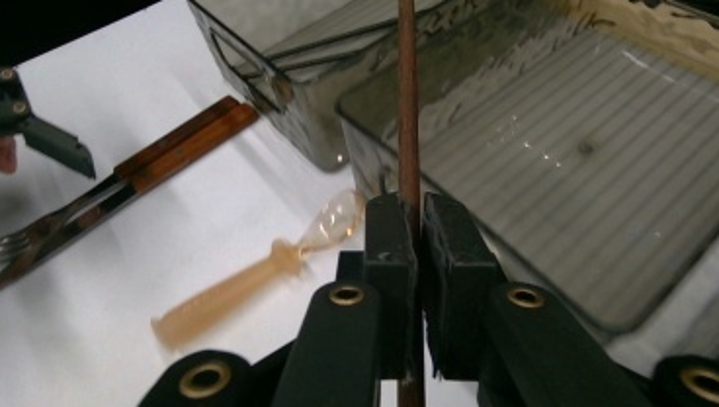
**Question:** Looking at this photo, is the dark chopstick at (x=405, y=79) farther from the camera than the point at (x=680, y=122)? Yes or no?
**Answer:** no

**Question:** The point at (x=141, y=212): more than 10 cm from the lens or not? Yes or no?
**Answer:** yes

